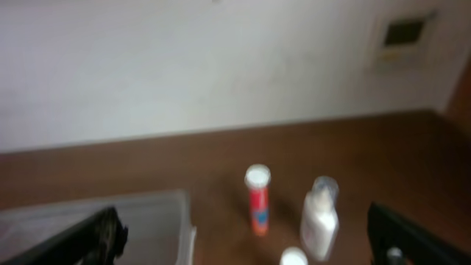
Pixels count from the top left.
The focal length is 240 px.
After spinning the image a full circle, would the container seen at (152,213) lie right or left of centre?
left
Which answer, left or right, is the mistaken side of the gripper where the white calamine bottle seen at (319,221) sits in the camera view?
left
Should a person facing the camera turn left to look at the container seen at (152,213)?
no
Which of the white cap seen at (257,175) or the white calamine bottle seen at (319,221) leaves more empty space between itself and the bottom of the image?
the white cap
